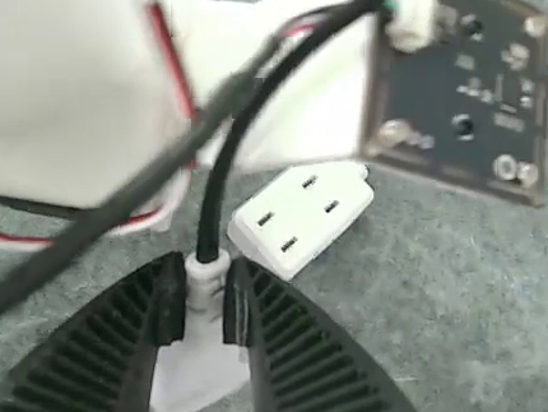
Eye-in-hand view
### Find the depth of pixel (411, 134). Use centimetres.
11cm

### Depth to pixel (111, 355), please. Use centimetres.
10cm

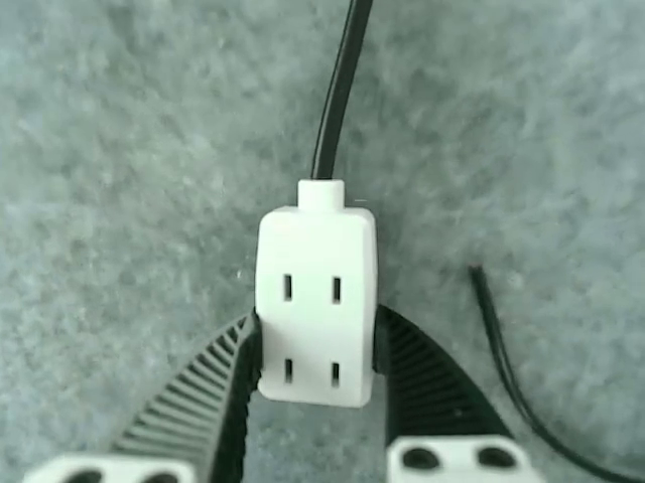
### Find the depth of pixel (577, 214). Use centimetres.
12cm

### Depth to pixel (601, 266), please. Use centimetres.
12cm

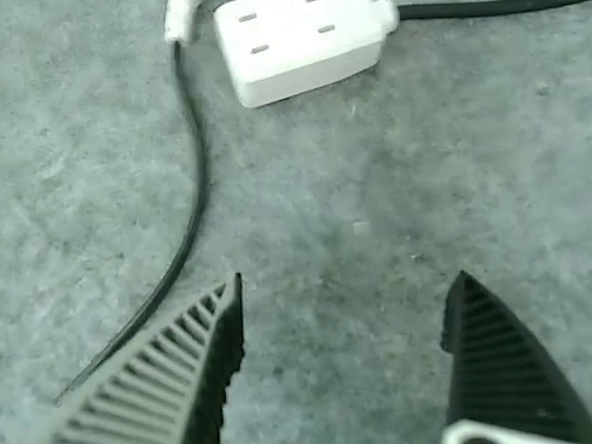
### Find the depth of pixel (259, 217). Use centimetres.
16cm

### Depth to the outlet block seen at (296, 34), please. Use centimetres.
15cm

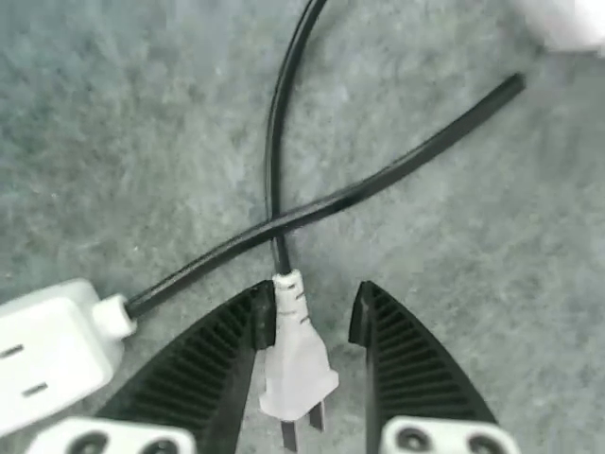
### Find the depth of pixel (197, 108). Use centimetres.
13cm

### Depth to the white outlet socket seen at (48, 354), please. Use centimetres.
12cm

